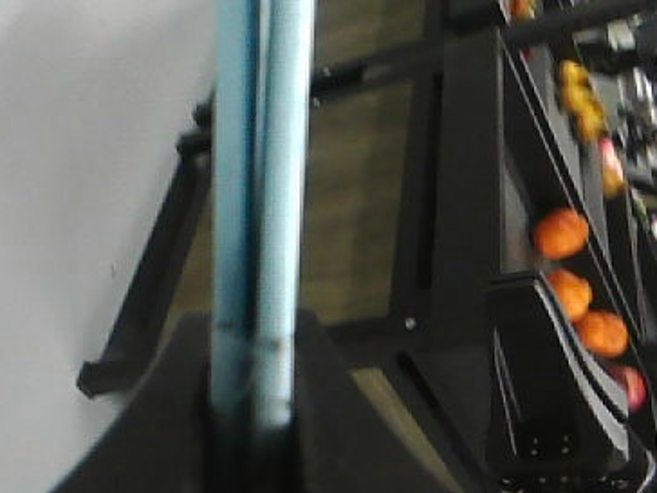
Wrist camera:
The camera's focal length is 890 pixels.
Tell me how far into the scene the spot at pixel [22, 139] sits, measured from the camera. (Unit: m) 1.52 m
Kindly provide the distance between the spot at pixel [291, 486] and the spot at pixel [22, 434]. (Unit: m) 1.44 m
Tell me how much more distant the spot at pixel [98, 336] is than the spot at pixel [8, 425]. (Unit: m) 0.23 m
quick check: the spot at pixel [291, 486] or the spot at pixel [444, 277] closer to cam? the spot at pixel [291, 486]
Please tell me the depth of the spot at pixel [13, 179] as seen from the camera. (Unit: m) 1.48 m
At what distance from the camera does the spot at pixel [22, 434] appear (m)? 1.42 m
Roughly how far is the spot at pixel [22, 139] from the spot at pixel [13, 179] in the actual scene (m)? 0.09 m
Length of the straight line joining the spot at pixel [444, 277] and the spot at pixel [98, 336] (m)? 0.67 m
